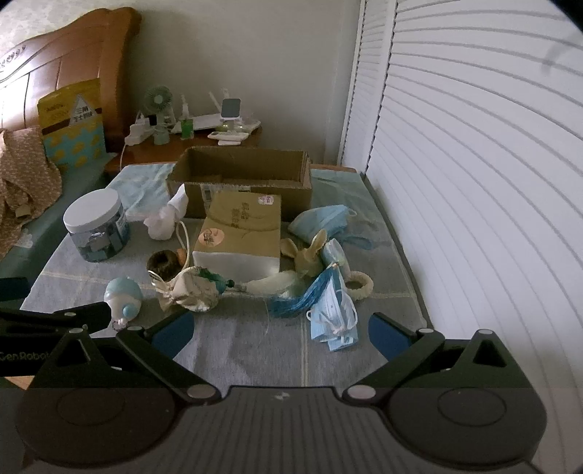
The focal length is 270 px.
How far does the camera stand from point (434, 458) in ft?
0.103

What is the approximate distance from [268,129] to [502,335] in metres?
1.071

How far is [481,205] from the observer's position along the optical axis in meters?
0.224

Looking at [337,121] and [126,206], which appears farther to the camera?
[337,121]

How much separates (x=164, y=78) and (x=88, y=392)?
3.878 feet

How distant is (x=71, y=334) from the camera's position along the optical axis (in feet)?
0.225

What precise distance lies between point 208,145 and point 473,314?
849 mm

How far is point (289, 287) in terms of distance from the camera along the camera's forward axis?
29.7 cm

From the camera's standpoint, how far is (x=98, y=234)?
1.044 ft

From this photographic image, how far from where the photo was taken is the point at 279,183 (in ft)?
1.652

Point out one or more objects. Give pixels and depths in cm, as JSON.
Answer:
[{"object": "closed tan box", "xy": [241, 233], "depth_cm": 30.6}, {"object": "small rabbit plush", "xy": [310, 252], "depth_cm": 33.0}, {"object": "cream scrunchie", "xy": [364, 283], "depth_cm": 32.5}, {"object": "open cardboard box", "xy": [248, 175], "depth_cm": 50.9}, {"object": "blue tassel", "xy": [302, 299], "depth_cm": 29.1}]

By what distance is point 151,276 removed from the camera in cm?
31.1

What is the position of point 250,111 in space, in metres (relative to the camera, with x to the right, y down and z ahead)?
(-0.129, -0.559, 0.990)

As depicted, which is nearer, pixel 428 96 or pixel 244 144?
pixel 428 96

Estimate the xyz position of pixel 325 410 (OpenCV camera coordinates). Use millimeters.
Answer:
(9, 34, 50)

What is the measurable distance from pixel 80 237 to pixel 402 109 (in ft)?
1.843

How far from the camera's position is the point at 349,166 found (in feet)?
2.983

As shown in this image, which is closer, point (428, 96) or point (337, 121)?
point (428, 96)
